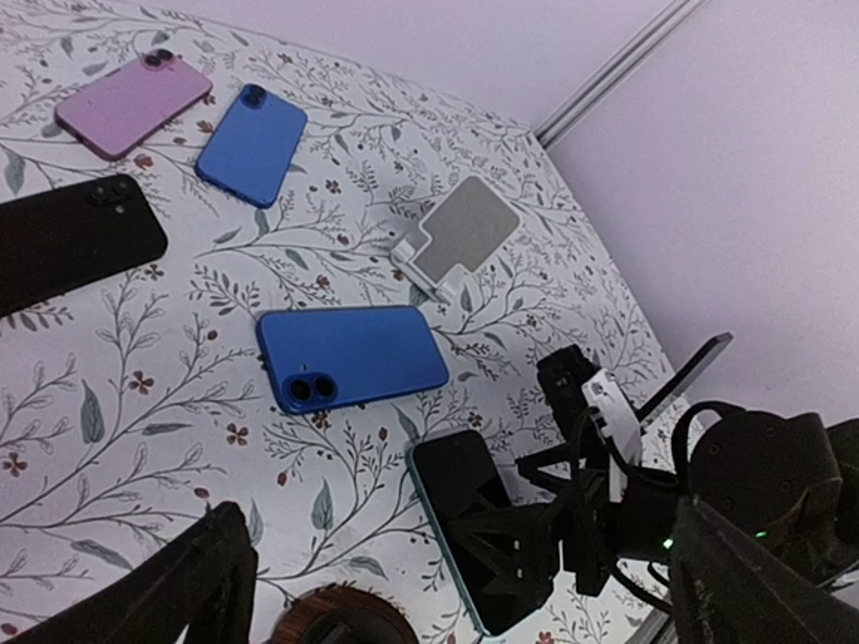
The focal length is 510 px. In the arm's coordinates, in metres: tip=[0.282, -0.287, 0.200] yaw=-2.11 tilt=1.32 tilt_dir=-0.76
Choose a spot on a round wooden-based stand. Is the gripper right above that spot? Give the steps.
Round wooden-based stand: pixel (337, 614)
Going straight down, the gripper lands at: (212, 595)
Gap right in the picture: about 0.066 m
Gap up in the picture: about 0.003 m
Picture right, in the arm's axes = (cos(yaw), sin(yaw)) = (cos(-2.11), sin(-2.11)) = (-0.513, -0.858)
Picture up, in the arm's axes = (-sin(yaw), cos(yaw)) = (0.858, -0.513)
Move = gap right * picture right + gap up * picture up = 0.066 * (-0.513, -0.858) + 0.003 * (0.858, -0.513) = (-0.031, -0.058) m
New position = tip + move = (0.282, -0.287) + (-0.031, -0.058) = (0.251, -0.345) m
Distance to move = sqrt((-0.031)^2 + (-0.058)^2) = 0.066 m
Lined up (within 0.02 m)? 0.066 >= 0.02, so no
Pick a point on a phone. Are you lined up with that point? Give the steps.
Phone: pixel (115, 112)
Going straight down, the gripper lands at: (212, 595)
Gap right in the picture: about -0.184 m
Gap up in the picture: about 0.279 m
Picture right, in the arm's axes = (cos(yaw), sin(yaw)) = (cos(-2.11), sin(-2.11)) = (-0.513, -0.858)
Picture up, in the arm's axes = (-sin(yaw), cos(yaw)) = (0.858, -0.513)
Move = gap right * picture right + gap up * picture up = -0.184 * (-0.513, -0.858) + 0.279 * (0.858, -0.513) = (0.334, 0.015) m
New position = tip + move = (0.282, -0.287) + (0.334, 0.015) = (0.616, -0.272) m
Distance to move = sqrt(0.334^2 + 0.015^2) = 0.334 m
Lined up (within 0.02 m)? 0.334 >= 0.02, so no
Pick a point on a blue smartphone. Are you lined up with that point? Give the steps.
Blue smartphone: pixel (244, 159)
Going straight down, the gripper lands at: (212, 595)
Gap right in the picture: about -0.073 m (measured in the arm's xy plane; from this camera angle, the point appears right of the landing spot)
Gap up in the picture: about 0.307 m
Picture right, in the arm's axes = (cos(yaw), sin(yaw)) = (cos(-2.11), sin(-2.11)) = (-0.513, -0.858)
Picture up, in the arm's axes = (-sin(yaw), cos(yaw)) = (0.858, -0.513)
Move = gap right * picture right + gap up * picture up = -0.073 * (-0.513, -0.858) + 0.307 * (0.858, -0.513) = (0.301, -0.095) m
New position = tip + move = (0.282, -0.287) + (0.301, -0.095) = (0.583, -0.382) m
Distance to move = sqrt(0.301^2 + (-0.095)^2) = 0.316 m
Lined up (within 0.02 m)? 0.316 >= 0.02, so no
